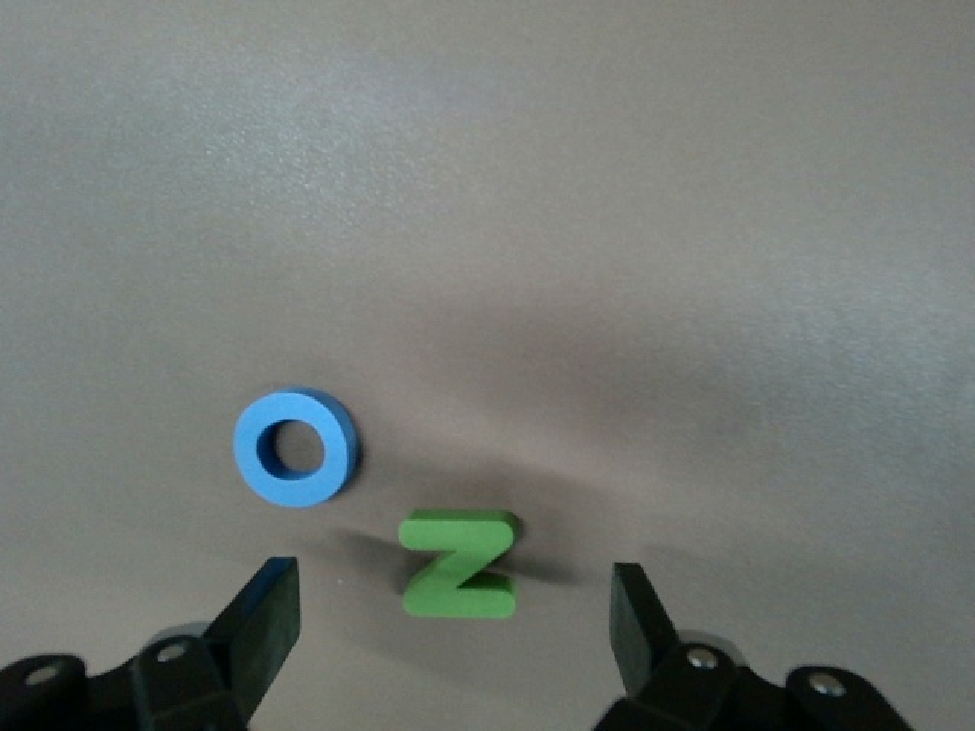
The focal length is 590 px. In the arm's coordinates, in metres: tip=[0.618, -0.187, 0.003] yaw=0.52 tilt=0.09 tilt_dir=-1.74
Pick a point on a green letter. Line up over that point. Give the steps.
Green letter: at (448, 587)
Where the gripper would land: (455, 595)
Gap right in the image: about -0.002 m
Gap up in the image: about 0.003 m
Image right, in the arm's axes = (cos(yaw), sin(yaw)) = (cos(0.52), sin(0.52)) = (0.868, 0.497)
Image up, in the arm's axes = (-sin(yaw), cos(yaw)) = (-0.497, 0.868)
Move = gap right * image right + gap up * image up = -0.002 * (0.868, 0.497) + 0.003 * (-0.497, 0.868) = (-0.003, 0.002) m
Target = tip + move = (0.618, -0.187) + (-0.003, 0.002) = (0.615, -0.185) m
Distance to move = sqrt((-0.003)^2 + 0.002^2) = 0.004 m
Lined up before the move (within 0.02 m)? 0.004 < 0.02, so yes
